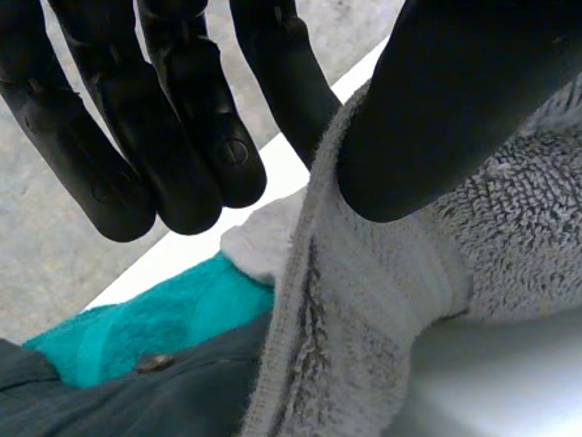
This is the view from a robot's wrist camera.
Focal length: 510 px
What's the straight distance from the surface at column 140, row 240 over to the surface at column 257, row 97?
9.4 in
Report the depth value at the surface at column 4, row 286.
22.3 in
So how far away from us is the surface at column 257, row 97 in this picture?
26.5 in
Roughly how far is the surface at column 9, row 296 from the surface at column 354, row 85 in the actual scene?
19.6 in
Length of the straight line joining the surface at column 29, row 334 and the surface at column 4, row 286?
2.7 in
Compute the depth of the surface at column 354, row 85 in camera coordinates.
26.6 in
